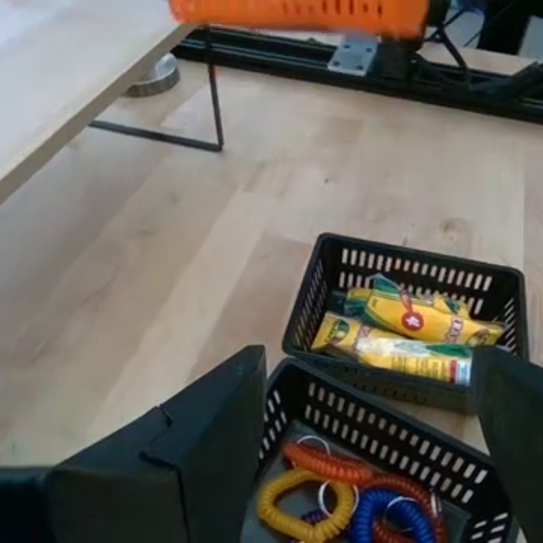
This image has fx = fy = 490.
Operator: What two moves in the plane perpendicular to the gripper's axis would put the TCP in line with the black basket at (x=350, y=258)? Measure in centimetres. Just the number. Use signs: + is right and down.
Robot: (1.1, 6.2)
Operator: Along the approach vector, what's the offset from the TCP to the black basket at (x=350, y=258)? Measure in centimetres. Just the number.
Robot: 26.8
